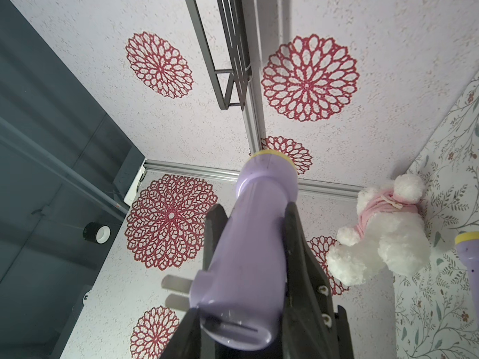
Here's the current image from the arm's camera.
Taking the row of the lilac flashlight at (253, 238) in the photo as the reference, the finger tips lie below it.
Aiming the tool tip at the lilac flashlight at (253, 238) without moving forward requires 0 cm right and 2 cm up.
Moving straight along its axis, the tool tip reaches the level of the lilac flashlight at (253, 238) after 3 cm.
